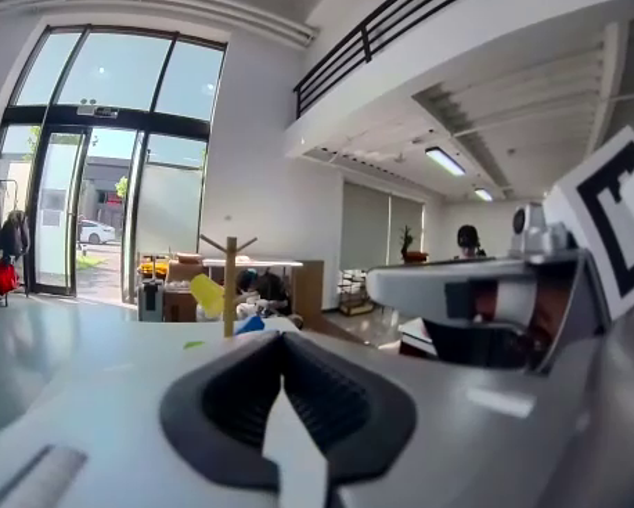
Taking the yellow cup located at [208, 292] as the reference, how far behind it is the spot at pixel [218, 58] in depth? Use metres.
About 1.98m.
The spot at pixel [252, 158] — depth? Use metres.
About 2.78m.
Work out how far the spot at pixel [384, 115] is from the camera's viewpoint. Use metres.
About 2.20m.
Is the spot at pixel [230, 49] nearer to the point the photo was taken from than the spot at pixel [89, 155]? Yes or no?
No.
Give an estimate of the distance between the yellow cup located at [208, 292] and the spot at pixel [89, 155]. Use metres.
About 3.35m.
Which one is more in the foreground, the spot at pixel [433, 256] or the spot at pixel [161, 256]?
The spot at pixel [161, 256].
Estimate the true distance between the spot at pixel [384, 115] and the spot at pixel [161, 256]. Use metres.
About 3.25m.
